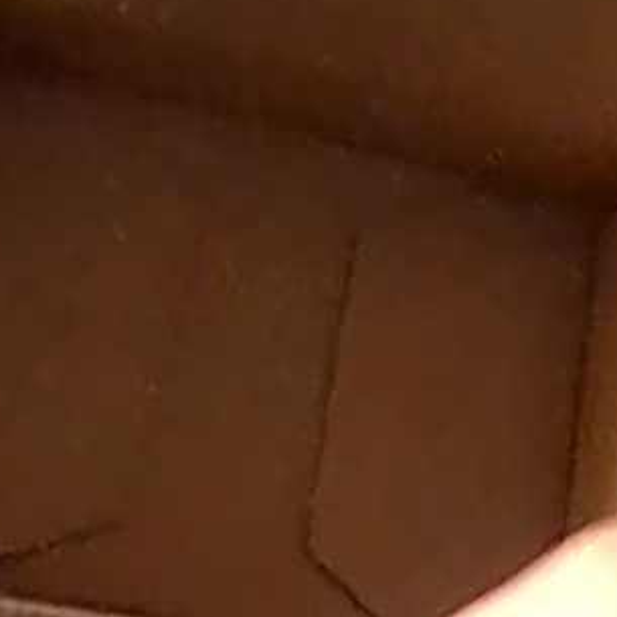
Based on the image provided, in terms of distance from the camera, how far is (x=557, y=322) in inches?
25.46

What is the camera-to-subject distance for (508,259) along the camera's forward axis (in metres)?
0.63

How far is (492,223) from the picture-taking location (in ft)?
2.03

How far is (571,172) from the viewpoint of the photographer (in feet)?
2.01

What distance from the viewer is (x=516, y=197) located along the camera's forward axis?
0.61 meters

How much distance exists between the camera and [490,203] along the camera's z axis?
61.5 centimetres
